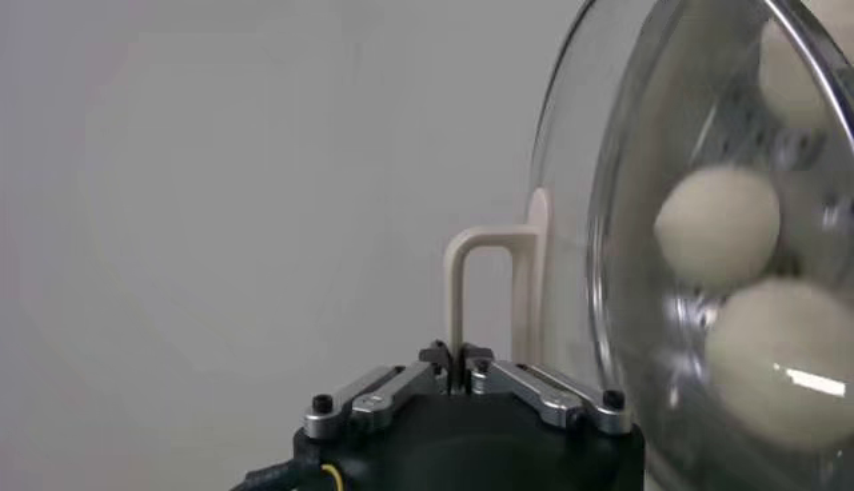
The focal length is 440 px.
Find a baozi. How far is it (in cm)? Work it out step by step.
Location: (717, 224)
Endpoints: (698, 285), (737, 168)
Apparent size = sqrt((737 - 698)^2 + (285 - 168)^2) = 123 px
Actual size ≈ 7.6 cm
Distance = focal length * actual size / apparent size = 440 * 7.6 / 123 = 27.2 cm
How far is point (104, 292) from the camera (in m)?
0.531
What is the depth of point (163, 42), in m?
0.514
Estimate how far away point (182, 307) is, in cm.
53.5
